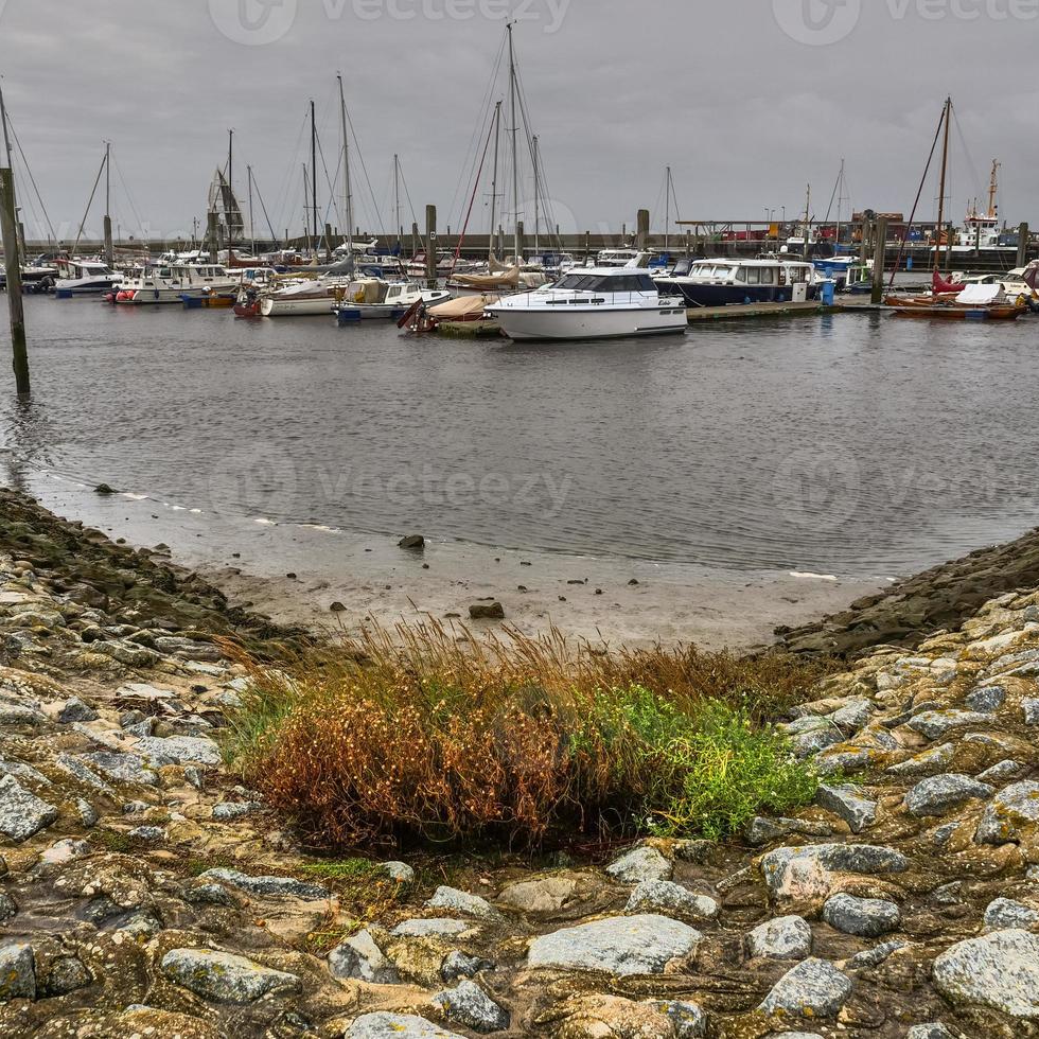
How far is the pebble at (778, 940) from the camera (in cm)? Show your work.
Edges: (745, 938), (812, 938)
Real span ≈ 21.9 cm
Apparent span = 812 − 745 = 67 px
Focal length ≈ 1050 px
Depth = focal length × real span ÷ apparent span = 1050 × 21.9 ÷ 67 = 343.2 cm
